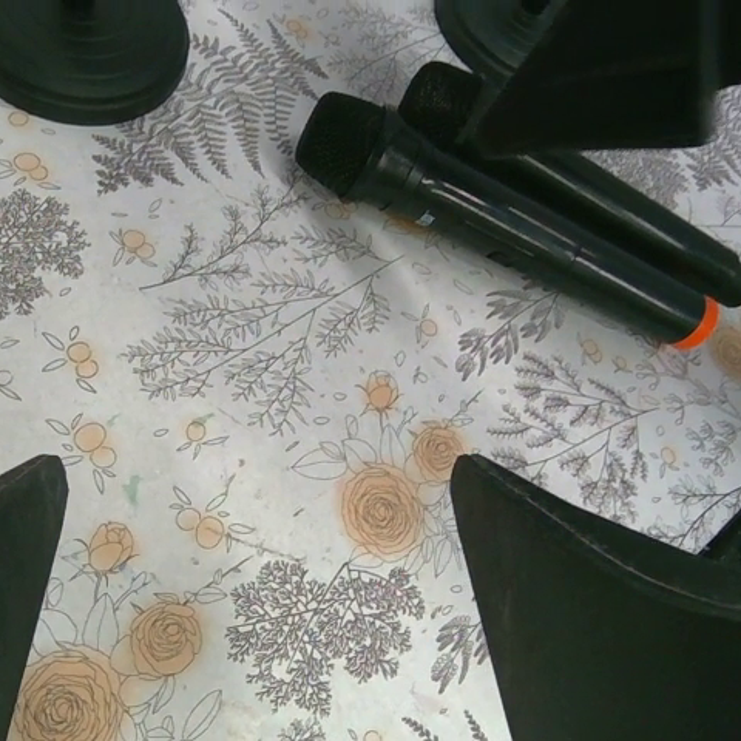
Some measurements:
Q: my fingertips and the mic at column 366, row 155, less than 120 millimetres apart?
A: no
